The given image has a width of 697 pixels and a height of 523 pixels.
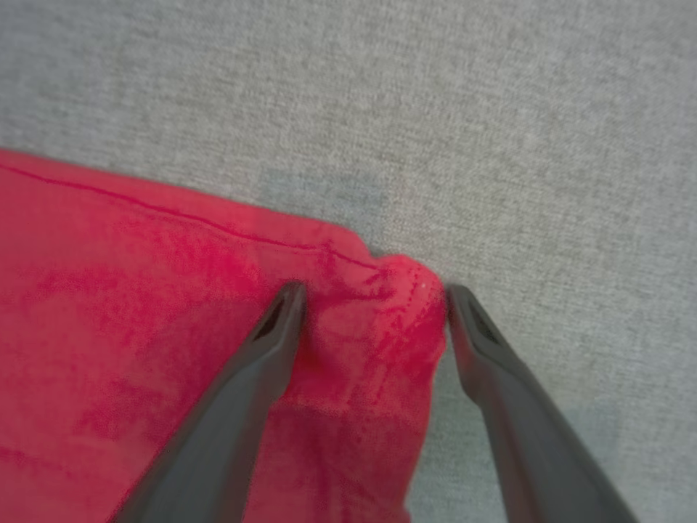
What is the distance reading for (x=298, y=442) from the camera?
101 mm

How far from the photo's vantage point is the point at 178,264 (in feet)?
0.31

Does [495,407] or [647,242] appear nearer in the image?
[495,407]

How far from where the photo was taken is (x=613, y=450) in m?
0.11

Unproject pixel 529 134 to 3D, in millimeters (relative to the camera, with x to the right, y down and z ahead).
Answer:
(51, -36, 98)

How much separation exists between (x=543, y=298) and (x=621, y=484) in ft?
0.24

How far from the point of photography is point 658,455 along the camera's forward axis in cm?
11.2

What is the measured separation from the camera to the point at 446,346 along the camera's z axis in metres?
0.10

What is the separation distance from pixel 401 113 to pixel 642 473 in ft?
0.46

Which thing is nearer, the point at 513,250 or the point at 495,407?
the point at 495,407

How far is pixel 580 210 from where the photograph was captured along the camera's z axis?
0.10 meters

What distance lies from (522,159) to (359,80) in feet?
0.17

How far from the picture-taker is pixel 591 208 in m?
0.10

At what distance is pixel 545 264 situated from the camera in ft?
0.33

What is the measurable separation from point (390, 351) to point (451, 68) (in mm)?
78

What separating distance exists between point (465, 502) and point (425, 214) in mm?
91

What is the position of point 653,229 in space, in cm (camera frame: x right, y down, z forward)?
(9.2, -1.0, 10.2)

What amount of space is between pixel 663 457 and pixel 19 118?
218 millimetres

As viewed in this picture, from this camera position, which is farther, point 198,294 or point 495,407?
point 198,294

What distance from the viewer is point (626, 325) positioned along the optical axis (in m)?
0.10

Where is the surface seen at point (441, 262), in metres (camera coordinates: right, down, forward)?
(0.026, 0.000, 0.100)
